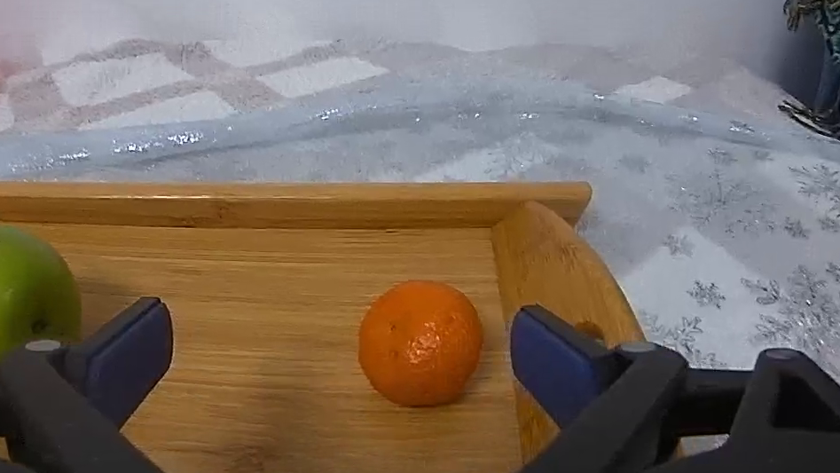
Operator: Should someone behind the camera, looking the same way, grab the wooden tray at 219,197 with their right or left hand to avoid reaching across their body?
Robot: left
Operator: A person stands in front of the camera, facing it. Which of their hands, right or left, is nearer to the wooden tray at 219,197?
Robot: right
